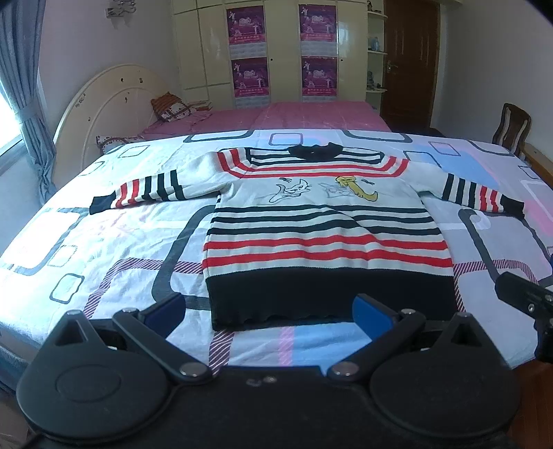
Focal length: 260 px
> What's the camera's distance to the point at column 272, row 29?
Maybe 6.7 feet.
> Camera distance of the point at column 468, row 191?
That's 1.7 feet.
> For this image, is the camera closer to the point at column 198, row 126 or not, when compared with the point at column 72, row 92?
No
